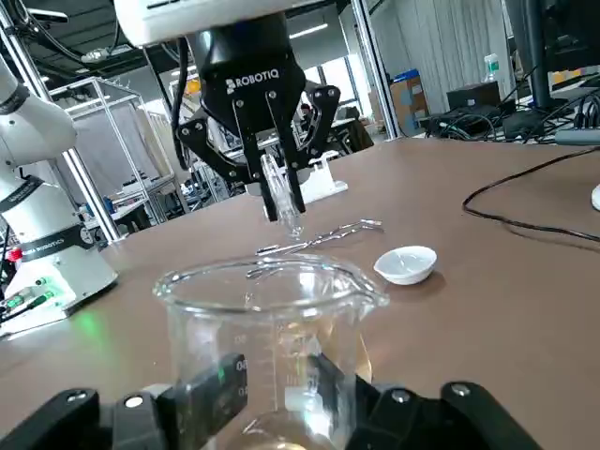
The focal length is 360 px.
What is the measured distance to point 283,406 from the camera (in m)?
0.121

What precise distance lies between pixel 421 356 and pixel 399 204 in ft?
1.348

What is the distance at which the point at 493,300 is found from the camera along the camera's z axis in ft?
1.091

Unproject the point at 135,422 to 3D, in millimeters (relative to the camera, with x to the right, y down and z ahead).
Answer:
(-48, 56, 103)

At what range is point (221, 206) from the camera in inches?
51.11

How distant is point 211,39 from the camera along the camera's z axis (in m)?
0.256

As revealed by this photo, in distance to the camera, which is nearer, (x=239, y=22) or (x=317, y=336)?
(x=317, y=336)

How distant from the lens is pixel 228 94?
0.276m

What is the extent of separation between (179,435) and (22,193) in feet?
2.355

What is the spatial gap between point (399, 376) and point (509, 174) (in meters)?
0.492

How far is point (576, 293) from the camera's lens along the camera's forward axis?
305 mm

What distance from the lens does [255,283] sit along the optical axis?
179 mm

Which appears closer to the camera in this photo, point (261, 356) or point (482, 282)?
point (261, 356)

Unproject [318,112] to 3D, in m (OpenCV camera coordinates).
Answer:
(0.013, -0.090, 0.287)

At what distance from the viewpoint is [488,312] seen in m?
0.319

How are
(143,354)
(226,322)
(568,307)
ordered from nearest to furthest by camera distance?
(226,322)
(568,307)
(143,354)

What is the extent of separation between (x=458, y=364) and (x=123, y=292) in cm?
65.3
